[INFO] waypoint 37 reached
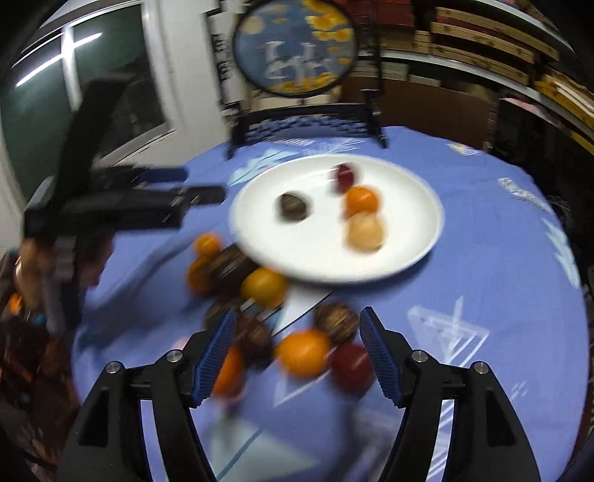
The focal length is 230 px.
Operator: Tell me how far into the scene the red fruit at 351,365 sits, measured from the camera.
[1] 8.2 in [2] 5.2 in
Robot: [2] 5.2 in
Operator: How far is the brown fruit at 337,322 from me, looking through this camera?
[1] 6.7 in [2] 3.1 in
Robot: [1] 6.7 in
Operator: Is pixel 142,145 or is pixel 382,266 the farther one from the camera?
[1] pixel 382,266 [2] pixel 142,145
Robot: [2] pixel 142,145
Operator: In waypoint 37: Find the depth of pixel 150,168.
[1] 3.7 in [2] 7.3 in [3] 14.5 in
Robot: [2] 7.3 in
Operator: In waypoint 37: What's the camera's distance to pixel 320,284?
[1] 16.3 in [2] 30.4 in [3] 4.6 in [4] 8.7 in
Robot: [4] 8.7 in
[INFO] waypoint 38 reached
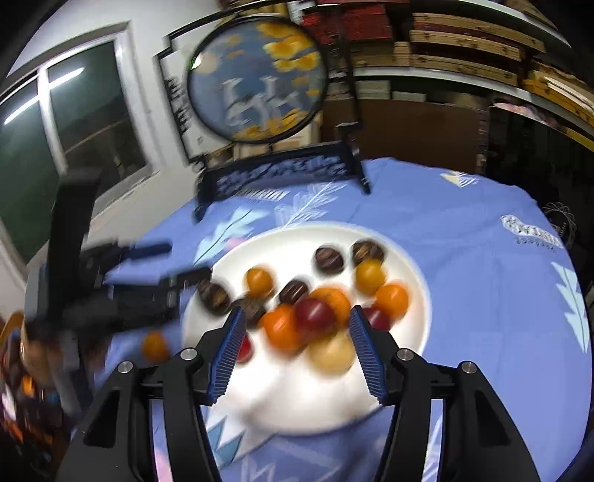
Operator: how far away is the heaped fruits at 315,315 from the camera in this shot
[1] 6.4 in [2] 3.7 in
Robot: [1] 6.4 in
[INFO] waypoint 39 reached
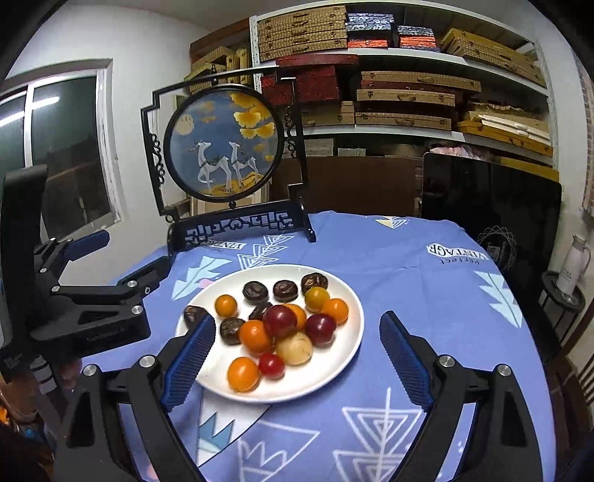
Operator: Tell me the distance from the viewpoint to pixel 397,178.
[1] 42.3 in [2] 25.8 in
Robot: [1] 42.3 in
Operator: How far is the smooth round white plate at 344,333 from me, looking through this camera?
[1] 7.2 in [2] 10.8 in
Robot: [2] 10.8 in
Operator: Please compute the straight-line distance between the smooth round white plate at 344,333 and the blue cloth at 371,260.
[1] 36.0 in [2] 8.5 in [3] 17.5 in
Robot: [2] 8.5 in
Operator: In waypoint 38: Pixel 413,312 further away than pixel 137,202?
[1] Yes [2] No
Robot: [2] No
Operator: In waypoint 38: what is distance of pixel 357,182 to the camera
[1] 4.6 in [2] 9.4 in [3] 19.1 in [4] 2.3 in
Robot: [3] 19.1 in
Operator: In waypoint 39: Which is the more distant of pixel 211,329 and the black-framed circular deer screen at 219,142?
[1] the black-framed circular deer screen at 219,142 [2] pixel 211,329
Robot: [1] the black-framed circular deer screen at 219,142
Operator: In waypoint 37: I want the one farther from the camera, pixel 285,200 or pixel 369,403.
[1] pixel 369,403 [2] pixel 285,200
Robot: [2] pixel 285,200
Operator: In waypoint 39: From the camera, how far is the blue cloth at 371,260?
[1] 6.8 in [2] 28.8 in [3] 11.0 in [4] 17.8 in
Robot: [4] 17.8 in
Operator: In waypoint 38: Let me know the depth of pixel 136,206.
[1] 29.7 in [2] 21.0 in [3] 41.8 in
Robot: [3] 41.8 in
